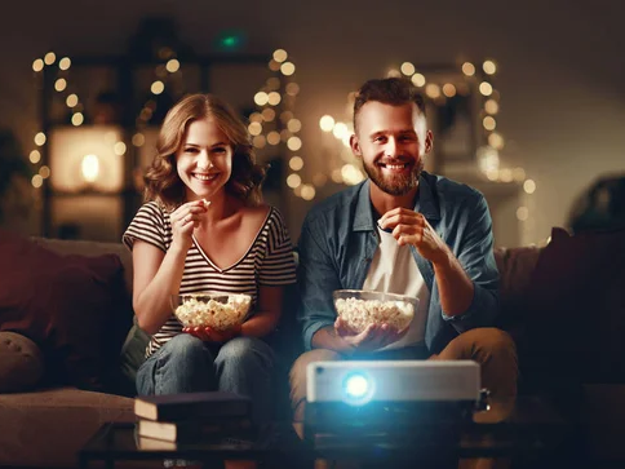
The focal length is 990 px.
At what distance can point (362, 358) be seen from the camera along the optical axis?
7.49ft

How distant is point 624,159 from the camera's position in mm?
6205

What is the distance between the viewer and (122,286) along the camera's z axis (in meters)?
2.87

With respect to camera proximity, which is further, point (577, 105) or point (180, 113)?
point (577, 105)

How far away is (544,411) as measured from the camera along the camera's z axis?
6.26 ft

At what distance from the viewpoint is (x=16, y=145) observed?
5.71 meters

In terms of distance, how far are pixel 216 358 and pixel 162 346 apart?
0.54ft

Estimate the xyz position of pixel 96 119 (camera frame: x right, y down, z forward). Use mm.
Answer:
(-1283, -682, 5874)

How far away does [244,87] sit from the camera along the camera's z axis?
5990 mm

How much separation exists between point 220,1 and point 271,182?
118 cm

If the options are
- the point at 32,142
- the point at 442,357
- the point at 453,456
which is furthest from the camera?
the point at 32,142

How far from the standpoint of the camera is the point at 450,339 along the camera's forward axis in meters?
2.44

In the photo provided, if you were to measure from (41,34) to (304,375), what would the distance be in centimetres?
446

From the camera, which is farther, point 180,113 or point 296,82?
point 296,82

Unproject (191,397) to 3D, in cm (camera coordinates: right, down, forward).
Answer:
(-22, 30, 182)

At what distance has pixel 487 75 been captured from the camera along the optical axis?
6113 millimetres

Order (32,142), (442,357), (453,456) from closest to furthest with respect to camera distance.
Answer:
1. (453,456)
2. (442,357)
3. (32,142)

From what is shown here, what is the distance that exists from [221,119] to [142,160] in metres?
3.60

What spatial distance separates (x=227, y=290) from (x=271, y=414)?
350mm

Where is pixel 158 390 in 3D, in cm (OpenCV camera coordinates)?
(-35, 36, 226)

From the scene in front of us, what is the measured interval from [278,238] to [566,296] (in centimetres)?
80

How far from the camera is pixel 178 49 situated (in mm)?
5862

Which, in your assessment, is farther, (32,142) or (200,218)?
(32,142)
